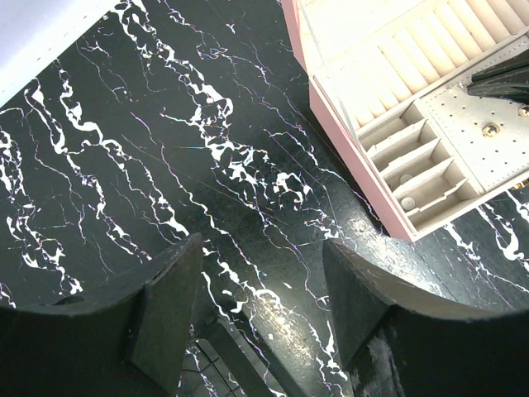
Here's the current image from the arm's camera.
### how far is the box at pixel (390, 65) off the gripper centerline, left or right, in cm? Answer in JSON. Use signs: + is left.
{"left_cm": -11.4}

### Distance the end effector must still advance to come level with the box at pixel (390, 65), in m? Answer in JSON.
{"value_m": 0.202}

